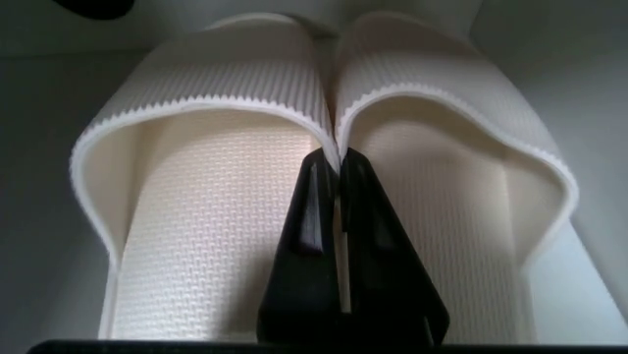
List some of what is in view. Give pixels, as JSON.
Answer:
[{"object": "white slippers", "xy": [196, 226]}]

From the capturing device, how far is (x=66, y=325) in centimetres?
18.5
